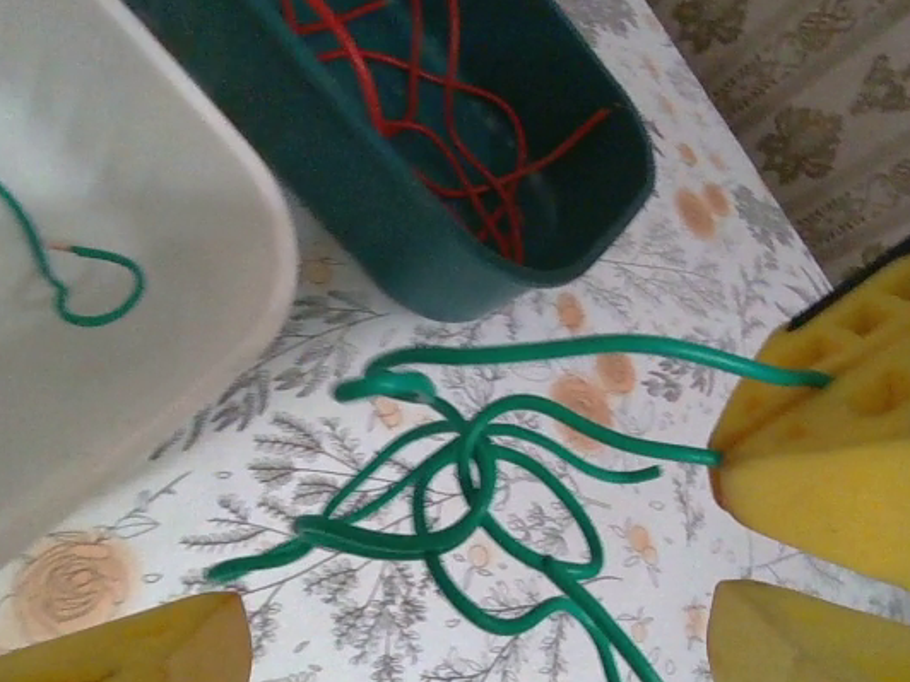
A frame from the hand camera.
(1) Suppose the teal bin near (x=298, y=110) gets nudged to the left in the picture; would it end up more centred?
Solution: no
(2) To push the white tray near (x=40, y=81) off the farther of the photo's left and right edges, which side of it do I poke, left or right?
Solution: left
(3) To tow the white tray near (x=40, y=81) closer to the centre of the photo, which side of it should the rope be tied to, right or left?
Solution: right
